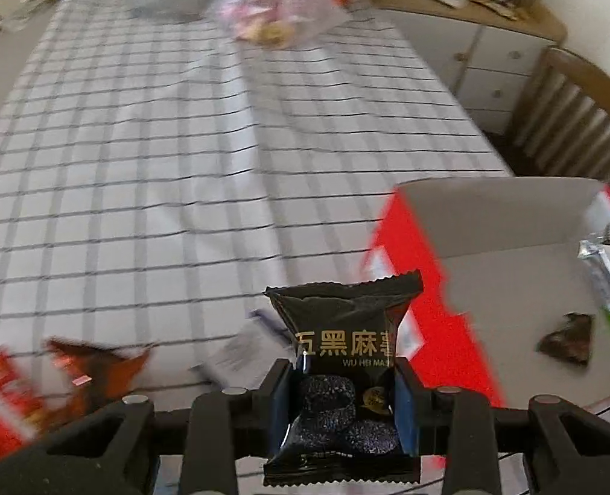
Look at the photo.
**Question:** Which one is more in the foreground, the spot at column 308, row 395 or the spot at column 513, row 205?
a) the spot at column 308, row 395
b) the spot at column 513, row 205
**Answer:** a

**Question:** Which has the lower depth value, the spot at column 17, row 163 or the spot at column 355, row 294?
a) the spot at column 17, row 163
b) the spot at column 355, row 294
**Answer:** b

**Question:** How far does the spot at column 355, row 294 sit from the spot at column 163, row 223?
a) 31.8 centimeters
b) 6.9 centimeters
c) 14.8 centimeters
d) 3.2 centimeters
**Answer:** a

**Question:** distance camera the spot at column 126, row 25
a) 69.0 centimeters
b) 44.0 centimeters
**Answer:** a

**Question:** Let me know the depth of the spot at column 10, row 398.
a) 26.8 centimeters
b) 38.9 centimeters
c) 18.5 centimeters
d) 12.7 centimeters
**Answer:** a

